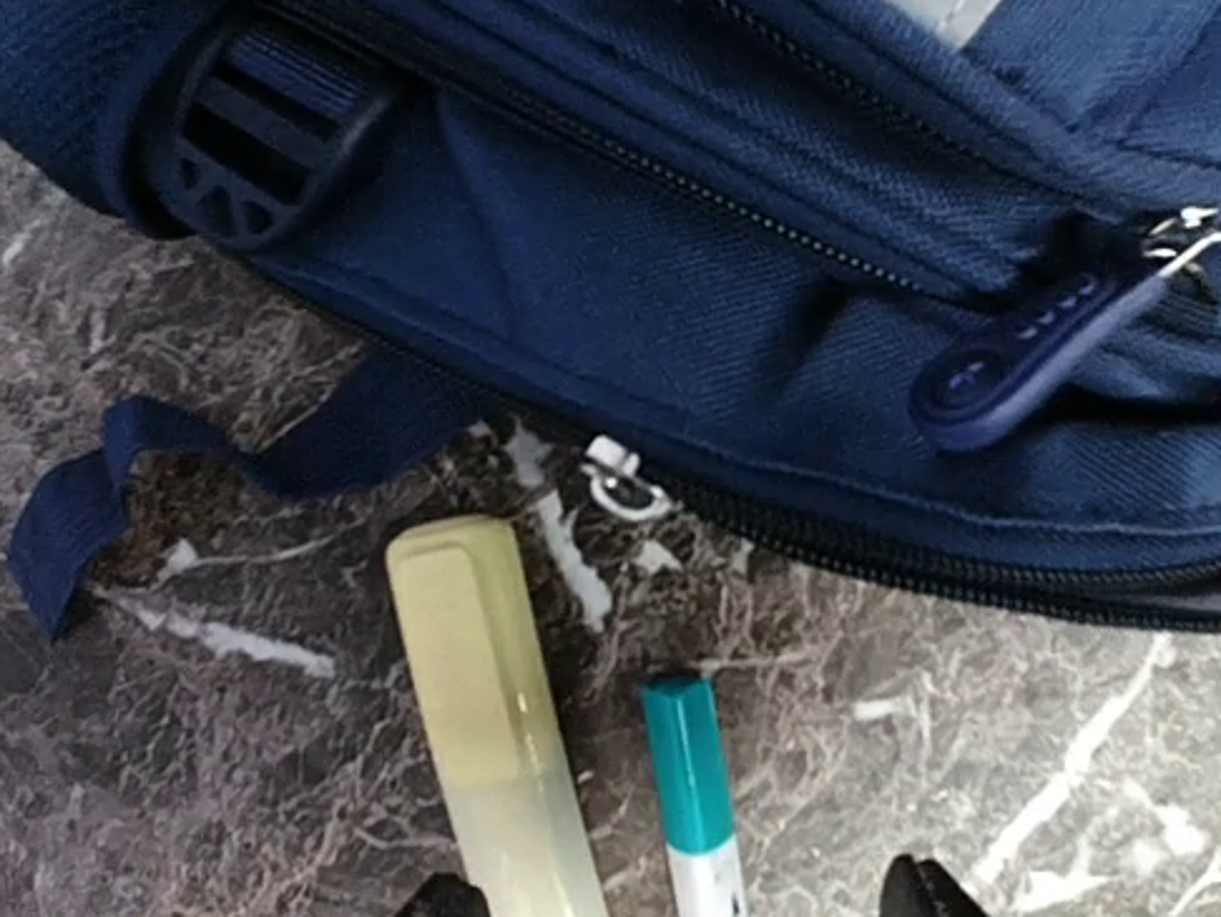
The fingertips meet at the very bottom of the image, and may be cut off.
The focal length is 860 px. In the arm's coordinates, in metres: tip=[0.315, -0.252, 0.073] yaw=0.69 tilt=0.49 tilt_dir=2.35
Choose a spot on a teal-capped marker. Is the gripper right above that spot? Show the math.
Teal-capped marker: pixel (679, 702)
Going straight down, the gripper lands at: (698, 788)
Offset right in the image: about -0.003 m
Offset up in the image: about 0.015 m
Image right, in the arm's axes = (cos(yaw), sin(yaw)) = (cos(0.69), sin(0.69)) = (0.771, 0.637)
Image up, in the arm's axes = (-sin(yaw), cos(yaw)) = (-0.637, 0.771)
Move = offset right * image right + offset up * image up = -0.003 * (0.771, 0.637) + 0.015 * (-0.637, 0.771) = (-0.012, 0.010) m
Goal = tip + move = (0.315, -0.252) + (-0.012, 0.010) = (0.303, -0.242) m
Length of the move = sqrt((-0.012)^2 + 0.010^2) = 0.016 m
Lined up (within 0.02 m)? 0.016 < 0.02, so yes
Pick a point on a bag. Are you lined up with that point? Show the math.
Bag: pixel (981, 222)
Going straight down, the gripper lands at: (698, 788)
Offset right in the image: about 0.032 m
Offset up in the image: about 0.077 m
Image right, in the arm's axes = (cos(yaw), sin(yaw)) = (cos(0.69), sin(0.69)) = (0.771, 0.637)
Image up, in the arm's axes = (-sin(yaw), cos(yaw)) = (-0.637, 0.771)
Move = offset right * image right + offset up * image up = 0.032 * (0.771, 0.637) + 0.077 * (-0.637, 0.771) = (-0.024, 0.080) m
Goal = tip + move = (0.315, -0.252) + (-0.024, 0.080) = (0.291, -0.172) m
Length of the move = sqrt((-0.024)^2 + 0.080^2) = 0.084 m
Lined up (within 0.02 m)? 0.084 >= 0.02, so no
